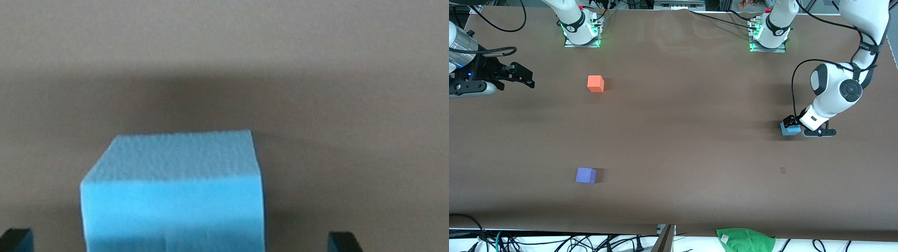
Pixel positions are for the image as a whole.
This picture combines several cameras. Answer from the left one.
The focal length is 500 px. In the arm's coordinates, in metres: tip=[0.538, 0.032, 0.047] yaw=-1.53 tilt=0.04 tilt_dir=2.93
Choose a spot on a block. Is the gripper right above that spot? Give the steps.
Block: pixel (174, 241)
Going straight down, the gripper lands at: (182, 241)
Offset right in the image ~ -0.001 m
Offset up in the image ~ 0.010 m
Image right, in the arm's axes = (cos(yaw), sin(yaw)) = (cos(-1.53), sin(-1.53)) = (0.041, -0.999)
Image up, in the arm's axes = (-sin(yaw), cos(yaw)) = (0.999, 0.041)
Move = offset right * image right + offset up * image up = -0.001 * (0.041, -0.999) + 0.010 * (0.999, 0.041) = (0.010, 0.001) m
Goal = tip + move = (0.538, 0.032) + (0.010, 0.001) = (0.548, 0.033) m
Length of the move = sqrt(0.010**2 + 0.001**2) = 0.010 m
Lined up (within 0.02 m)? 0.010 < 0.02, so yes
